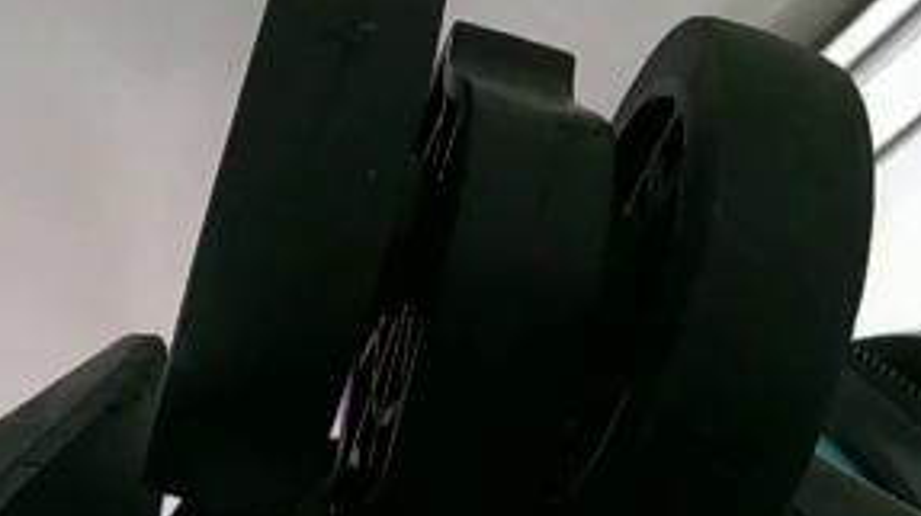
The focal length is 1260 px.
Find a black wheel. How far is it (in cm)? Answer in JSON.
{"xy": [312, 174], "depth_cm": 9.6}
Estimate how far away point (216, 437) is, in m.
0.096
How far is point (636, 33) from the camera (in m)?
0.393
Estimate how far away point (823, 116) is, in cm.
10.1
